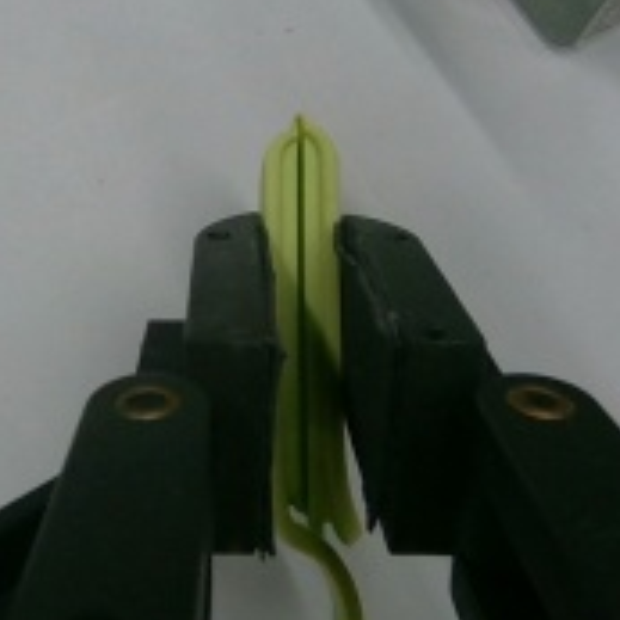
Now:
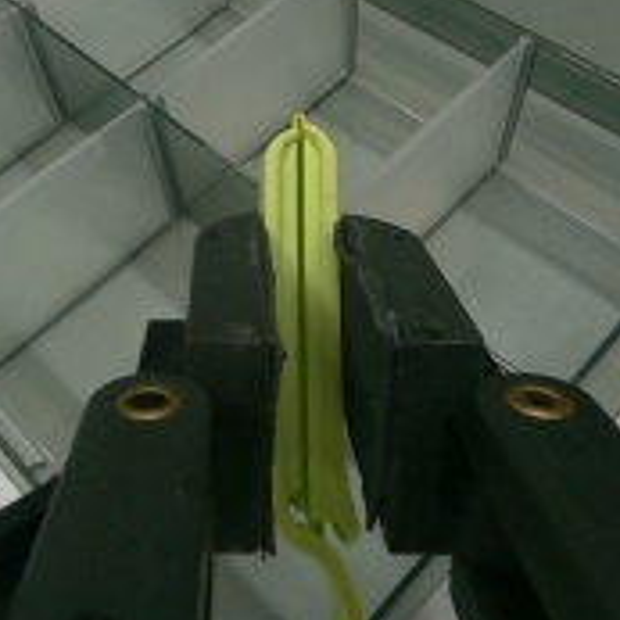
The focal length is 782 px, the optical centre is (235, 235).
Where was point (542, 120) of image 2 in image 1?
out of view
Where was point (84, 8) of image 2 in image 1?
out of view
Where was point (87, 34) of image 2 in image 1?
out of view
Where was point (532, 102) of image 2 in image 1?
out of view
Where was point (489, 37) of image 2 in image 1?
out of view
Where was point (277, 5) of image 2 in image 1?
out of view
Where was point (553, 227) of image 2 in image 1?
out of view
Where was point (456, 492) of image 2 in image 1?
on the gripper
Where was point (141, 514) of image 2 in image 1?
on the gripper
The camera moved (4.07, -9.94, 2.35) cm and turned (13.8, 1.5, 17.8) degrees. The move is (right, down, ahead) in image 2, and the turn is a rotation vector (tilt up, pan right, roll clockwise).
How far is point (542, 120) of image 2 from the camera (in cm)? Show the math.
In image 1: out of view, so can't triangulate
Estimated depth ≈ 18.4 cm
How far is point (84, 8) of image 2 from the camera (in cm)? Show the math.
In image 1: out of view, so can't triangulate
Estimated depth ≈ 19.8 cm
